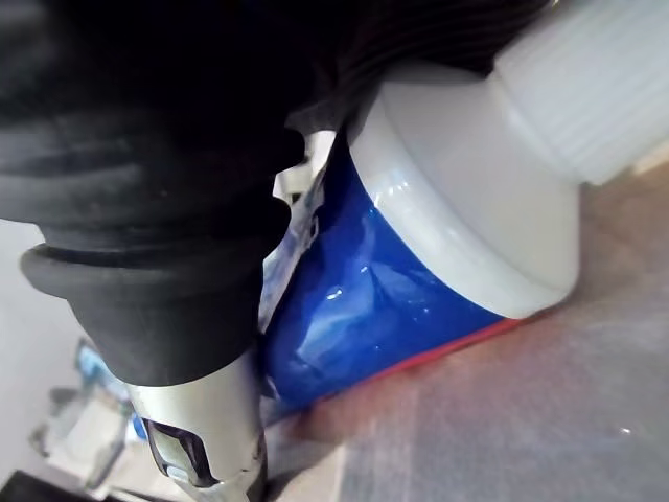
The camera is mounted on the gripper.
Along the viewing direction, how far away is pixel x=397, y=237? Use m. About 0.065 m.
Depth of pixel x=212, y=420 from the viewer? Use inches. About 3.7 in.
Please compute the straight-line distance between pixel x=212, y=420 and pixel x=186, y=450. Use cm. About 1.5 cm.
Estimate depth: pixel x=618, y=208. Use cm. About 9.1 cm.
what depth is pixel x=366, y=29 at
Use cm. About 5.6 cm.
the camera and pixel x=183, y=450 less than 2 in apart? No.
